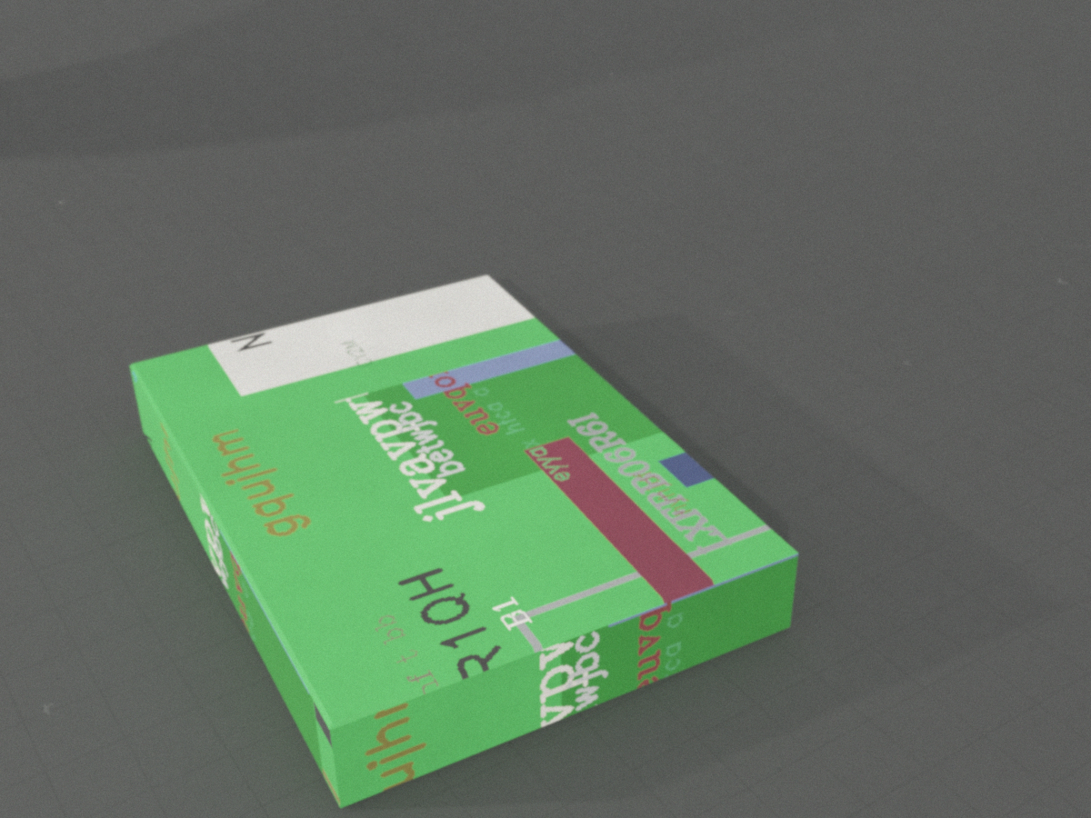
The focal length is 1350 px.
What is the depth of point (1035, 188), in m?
0.46
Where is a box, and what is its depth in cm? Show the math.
Pixel: (449, 527)
Edge pixels: (226, 590), (648, 420)
Size in the image = √((648 − 226)² + (590 − 420)²) = 455 px
True size ≈ 9.9 cm
Distance = focal length × true size ÷ size in the image = 1350 × 9.9 ÷ 455 = 29.4 cm
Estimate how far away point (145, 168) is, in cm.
48.7
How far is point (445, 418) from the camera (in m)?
0.31
